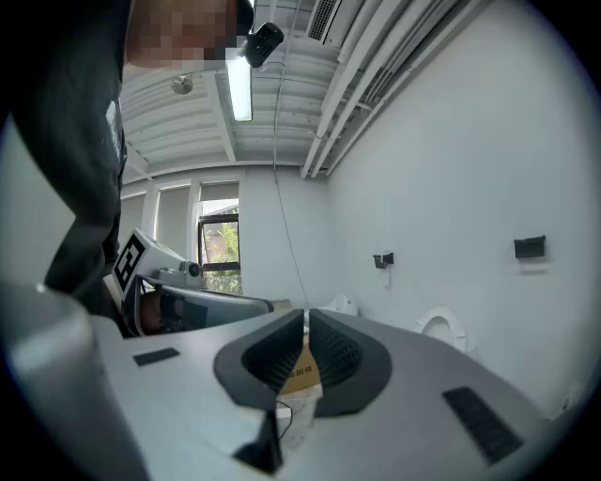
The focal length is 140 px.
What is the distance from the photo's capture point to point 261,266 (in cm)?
205.4

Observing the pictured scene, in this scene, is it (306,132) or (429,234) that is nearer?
(429,234)

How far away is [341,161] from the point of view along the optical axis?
2.00m

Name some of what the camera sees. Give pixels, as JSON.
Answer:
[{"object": "seat", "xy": [441, 328]}]

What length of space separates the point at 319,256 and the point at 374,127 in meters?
1.90

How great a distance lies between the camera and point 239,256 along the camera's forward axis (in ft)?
7.14

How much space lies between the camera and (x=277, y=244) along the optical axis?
216.0cm

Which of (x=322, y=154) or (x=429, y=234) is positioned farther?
(x=322, y=154)

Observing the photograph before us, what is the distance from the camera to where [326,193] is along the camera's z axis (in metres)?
2.48

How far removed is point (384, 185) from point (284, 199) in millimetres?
1545

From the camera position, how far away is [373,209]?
1.45 meters

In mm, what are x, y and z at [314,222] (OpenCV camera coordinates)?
(178, -258, 2333)

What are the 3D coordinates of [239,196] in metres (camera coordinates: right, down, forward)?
(-1.035, -0.667, 2.152)

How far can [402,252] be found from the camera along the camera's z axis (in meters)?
1.10

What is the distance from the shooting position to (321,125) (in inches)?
52.86

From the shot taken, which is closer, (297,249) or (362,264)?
(362,264)

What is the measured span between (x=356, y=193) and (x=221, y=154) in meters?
2.17

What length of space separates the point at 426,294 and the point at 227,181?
305.7 cm
